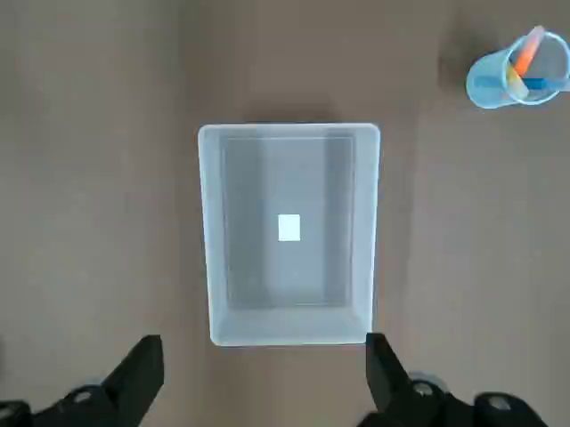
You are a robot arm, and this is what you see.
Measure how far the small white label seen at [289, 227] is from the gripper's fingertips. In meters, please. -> 0.427
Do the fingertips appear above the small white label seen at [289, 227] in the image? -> no
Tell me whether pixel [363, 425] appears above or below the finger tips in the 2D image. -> below
